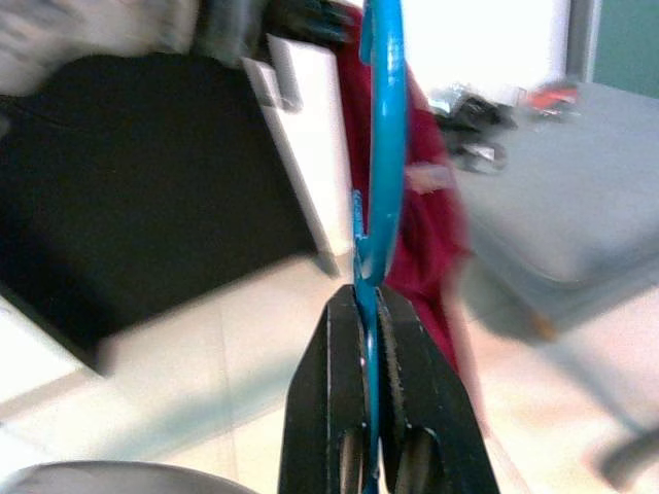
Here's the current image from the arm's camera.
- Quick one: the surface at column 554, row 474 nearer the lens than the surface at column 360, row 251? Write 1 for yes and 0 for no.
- 0
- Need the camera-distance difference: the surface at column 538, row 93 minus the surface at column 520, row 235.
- 31.6 cm.
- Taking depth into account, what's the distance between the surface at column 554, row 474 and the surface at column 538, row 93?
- 91.8 cm.
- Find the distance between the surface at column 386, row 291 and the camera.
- 9.2 cm.
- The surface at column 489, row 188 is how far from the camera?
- 89.1 cm.
